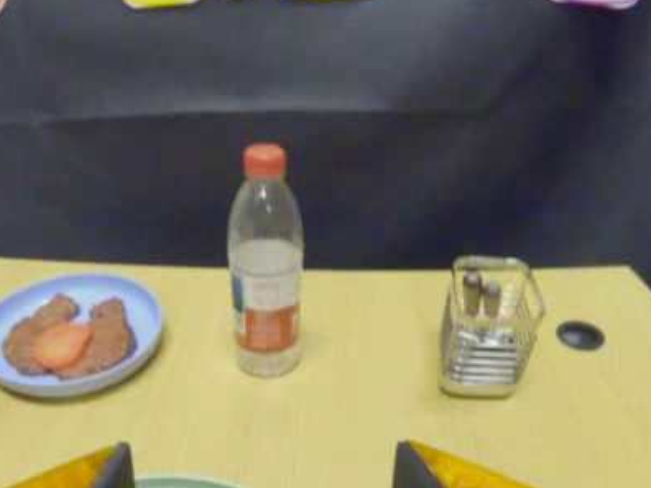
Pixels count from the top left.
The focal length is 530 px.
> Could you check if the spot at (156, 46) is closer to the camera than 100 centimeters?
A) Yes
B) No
A
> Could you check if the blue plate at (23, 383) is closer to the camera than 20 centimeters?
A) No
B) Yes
A
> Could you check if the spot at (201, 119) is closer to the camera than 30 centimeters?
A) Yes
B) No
B
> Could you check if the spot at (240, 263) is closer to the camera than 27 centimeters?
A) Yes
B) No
B
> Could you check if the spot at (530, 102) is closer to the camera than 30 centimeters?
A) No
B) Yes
A
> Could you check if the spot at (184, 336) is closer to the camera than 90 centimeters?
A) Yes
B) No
A
